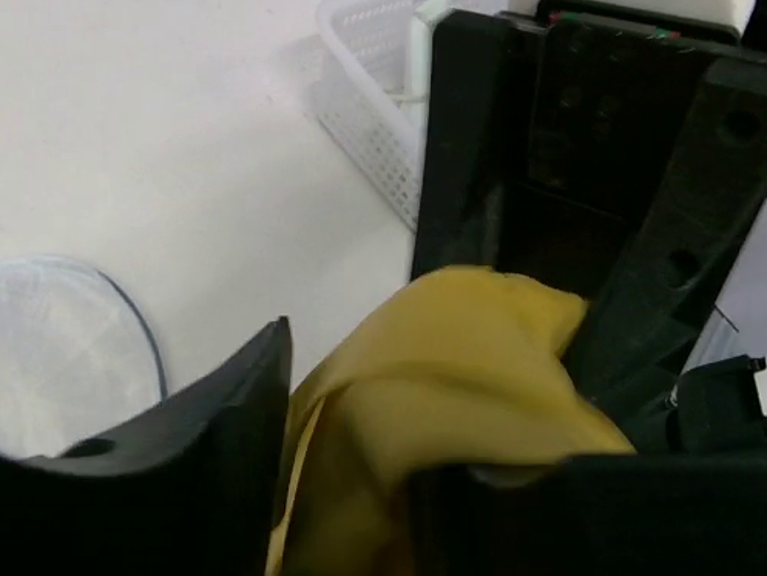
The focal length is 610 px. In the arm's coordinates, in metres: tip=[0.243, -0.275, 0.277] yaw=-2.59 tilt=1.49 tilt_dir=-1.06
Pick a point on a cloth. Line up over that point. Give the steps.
Cloth: pixel (449, 376)
Where the gripper would land: (148, 524)
Gap right in the picture ≈ 0.002 m
Gap up in the picture ≈ -0.027 m (as if seen from straight overhead; perspective puts the point's pixel above the landing spot)
Picture right, in the arm's axes = (cos(yaw), sin(yaw)) = (cos(-2.59), sin(-2.59)) = (-0.852, -0.524)
Picture up, in the arm's axes = (-sin(yaw), cos(yaw)) = (0.524, -0.852)
Move = gap right * picture right + gap up * picture up = 0.002 * (-0.852, -0.524) + (-0.027) * (0.524, -0.852) = (-0.016, 0.022) m
New position = tip + move = (0.243, -0.275) + (-0.016, 0.022) = (0.227, -0.253) m
Length of the move = sqrt((-0.016)^2 + 0.022^2) = 0.027 m
Lined up already (within 0.02 m)? 0.027 >= 0.02, so no
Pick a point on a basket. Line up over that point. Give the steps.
Basket: pixel (363, 23)
Where the gripper would land: (148, 524)
Gap right in the picture ≈ 0.082 m
Gap up in the picture ≈ 0.396 m
Picture right, in the arm's axes = (cos(yaw), sin(yaw)) = (cos(-2.59), sin(-2.59)) = (-0.852, -0.524)
Picture up, in the arm's axes = (-sin(yaw), cos(yaw)) = (0.524, -0.852)
Move = gap right * picture right + gap up * picture up = 0.082 * (-0.852, -0.524) + 0.396 * (0.524, -0.852) = (0.138, -0.380) m
New position = tip + move = (0.243, -0.275) + (0.138, -0.380) = (0.381, -0.655) m
Length of the move = sqrt(0.138^2 + (-0.380)^2) = 0.404 m
Lined up already (within 0.02 m)? 0.404 >= 0.02, so no
